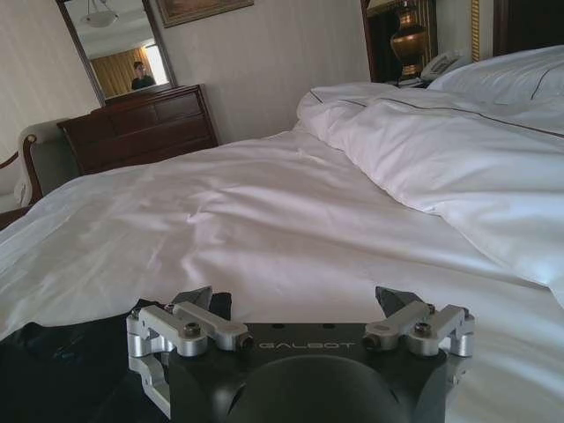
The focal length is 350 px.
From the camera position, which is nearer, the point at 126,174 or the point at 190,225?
the point at 190,225

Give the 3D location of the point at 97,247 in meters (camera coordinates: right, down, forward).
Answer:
(-0.375, 0.069, 0.709)

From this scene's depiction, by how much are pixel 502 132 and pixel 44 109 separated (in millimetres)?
3647

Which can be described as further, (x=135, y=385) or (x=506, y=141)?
(x=506, y=141)

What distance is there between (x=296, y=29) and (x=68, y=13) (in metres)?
1.901

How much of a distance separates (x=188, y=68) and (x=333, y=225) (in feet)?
9.910

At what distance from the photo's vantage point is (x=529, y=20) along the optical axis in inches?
56.74

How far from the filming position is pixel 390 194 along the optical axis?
22.40 inches

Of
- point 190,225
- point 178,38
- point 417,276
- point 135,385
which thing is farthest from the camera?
point 178,38

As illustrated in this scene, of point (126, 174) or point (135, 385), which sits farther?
point (126, 174)

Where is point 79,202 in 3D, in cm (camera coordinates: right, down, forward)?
(-62.5, -3.7, 107.6)

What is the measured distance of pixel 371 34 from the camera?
3057mm

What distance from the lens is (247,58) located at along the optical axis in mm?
3129

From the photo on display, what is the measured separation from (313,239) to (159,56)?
3047 millimetres

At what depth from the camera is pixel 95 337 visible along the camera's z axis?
0.423 m

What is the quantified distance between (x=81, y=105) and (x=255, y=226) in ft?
10.480

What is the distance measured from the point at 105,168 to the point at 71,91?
84.9cm

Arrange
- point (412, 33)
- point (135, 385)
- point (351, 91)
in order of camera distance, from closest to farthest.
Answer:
point (135, 385) → point (351, 91) → point (412, 33)

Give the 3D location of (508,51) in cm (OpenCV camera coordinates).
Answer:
(104.1, -73.6, 154.8)

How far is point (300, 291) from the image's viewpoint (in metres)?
0.423

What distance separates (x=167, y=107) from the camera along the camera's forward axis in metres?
2.749

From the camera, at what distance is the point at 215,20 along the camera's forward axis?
9.797ft

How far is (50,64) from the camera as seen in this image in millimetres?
2939
